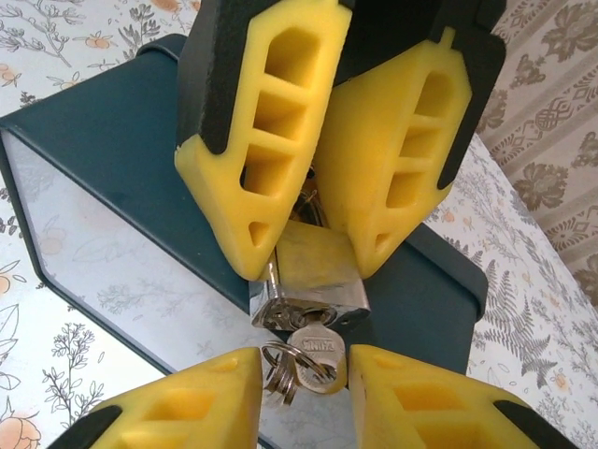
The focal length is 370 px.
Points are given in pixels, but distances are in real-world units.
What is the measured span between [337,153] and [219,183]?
48 mm

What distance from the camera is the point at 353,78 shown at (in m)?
0.106

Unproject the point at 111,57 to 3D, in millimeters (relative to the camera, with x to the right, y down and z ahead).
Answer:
(-155, -135, 294)

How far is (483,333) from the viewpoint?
324 mm

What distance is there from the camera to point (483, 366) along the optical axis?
0.303 meters

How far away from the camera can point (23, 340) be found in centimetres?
17.4

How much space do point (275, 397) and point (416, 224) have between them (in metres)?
0.060

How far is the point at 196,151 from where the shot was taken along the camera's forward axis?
7.2cm

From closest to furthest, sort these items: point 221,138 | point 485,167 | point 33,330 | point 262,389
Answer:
point 221,138 < point 262,389 < point 33,330 < point 485,167

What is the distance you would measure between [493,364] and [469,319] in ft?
0.722

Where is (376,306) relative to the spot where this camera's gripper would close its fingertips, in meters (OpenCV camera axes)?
(0.023, -0.009, 0.024)

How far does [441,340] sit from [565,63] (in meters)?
0.506

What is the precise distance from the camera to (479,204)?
0.439 metres

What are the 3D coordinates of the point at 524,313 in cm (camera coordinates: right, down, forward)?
(22.6, 9.1, 36.6)

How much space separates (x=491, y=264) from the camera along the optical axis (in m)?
0.385

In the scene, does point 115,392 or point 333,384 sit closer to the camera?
point 333,384

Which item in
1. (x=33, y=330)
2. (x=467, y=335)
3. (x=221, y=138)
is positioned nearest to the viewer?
(x=221, y=138)

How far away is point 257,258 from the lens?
8.7 centimetres

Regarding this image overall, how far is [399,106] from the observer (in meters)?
0.088

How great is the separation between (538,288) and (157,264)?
0.430 m

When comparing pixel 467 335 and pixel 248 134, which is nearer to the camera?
pixel 248 134

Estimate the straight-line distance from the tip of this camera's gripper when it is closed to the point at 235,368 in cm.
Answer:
2.2

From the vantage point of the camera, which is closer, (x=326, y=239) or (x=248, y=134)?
(x=248, y=134)

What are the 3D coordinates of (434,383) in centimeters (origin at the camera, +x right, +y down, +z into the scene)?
(2.6, 3.1, 7.1)

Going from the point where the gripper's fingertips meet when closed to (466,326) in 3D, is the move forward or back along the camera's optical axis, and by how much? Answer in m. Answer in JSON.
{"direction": "forward", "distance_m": 0.038}

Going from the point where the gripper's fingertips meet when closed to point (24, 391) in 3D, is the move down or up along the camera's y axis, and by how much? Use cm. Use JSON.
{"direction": "down", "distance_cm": 4.1}

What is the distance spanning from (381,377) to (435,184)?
0.054 metres
